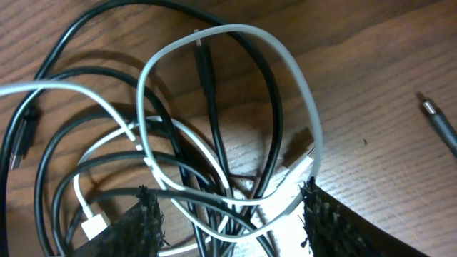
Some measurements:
Operator: To center the gripper on the black plug @ column 29, row 122, go left or right?
(A) left
(B) right
Robot: A
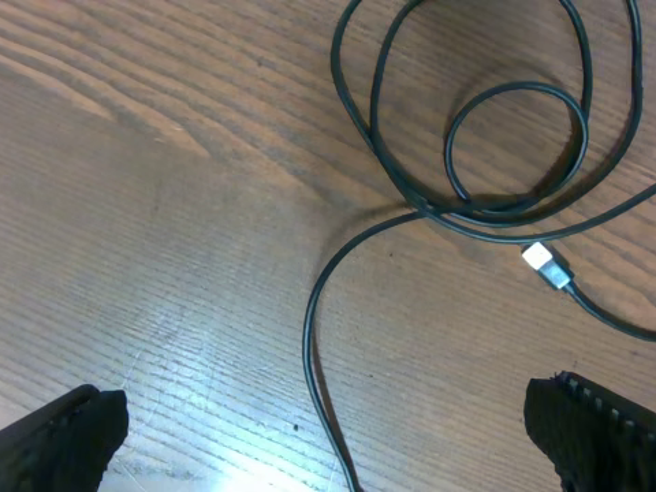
Operator: To center the gripper on the plug, go left or right?
(A) left
(B) right
Robot: B
